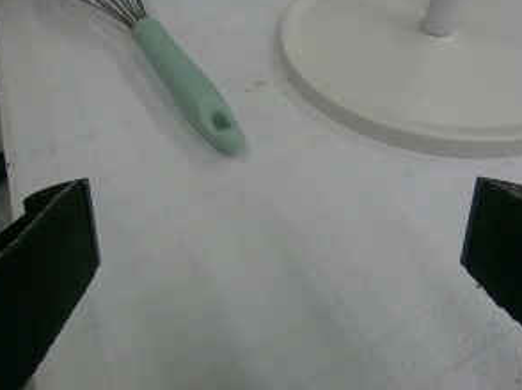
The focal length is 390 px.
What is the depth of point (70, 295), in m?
0.070
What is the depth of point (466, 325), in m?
0.148
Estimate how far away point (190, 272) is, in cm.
17.3
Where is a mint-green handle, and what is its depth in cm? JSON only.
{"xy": [192, 89], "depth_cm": 22.0}
